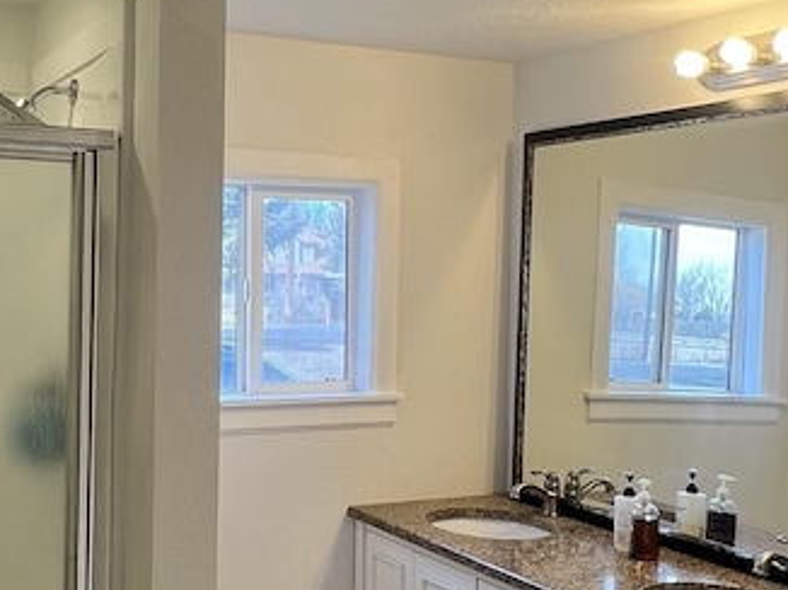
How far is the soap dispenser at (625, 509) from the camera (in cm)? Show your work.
Opposite edges: (628, 473), (619, 554)
Real size ~ 22.0 cm
Size in the image = sqrt((628 - 619)**2 + (554 - 473)**2) = 81 px
Focal length ~ 1110 px
Depth = focal length * real size / size in the image = 1110 * 22.0 / 81 = 301.5 cm
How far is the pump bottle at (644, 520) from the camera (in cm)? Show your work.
Opposite edges: (646, 479), (643, 562)
Real size ~ 21.6 cm
Size in the image = sqrt((646 - 643)**2 + (562 - 479)**2) = 83 px
Depth = focal length * real size / size in the image = 1110 * 21.6 / 83 = 288.9 cm
